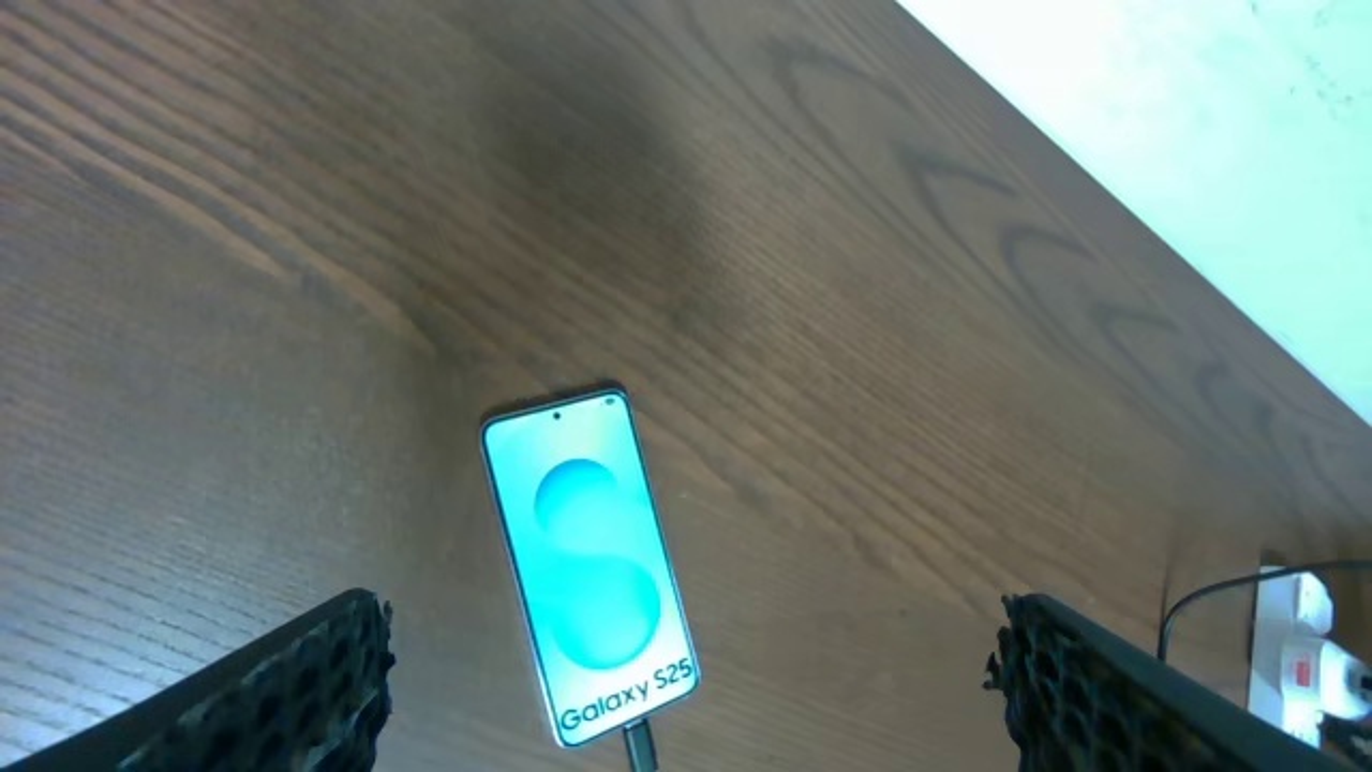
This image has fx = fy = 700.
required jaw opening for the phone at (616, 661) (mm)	68
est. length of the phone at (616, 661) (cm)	14.7
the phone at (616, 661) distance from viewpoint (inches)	12.2
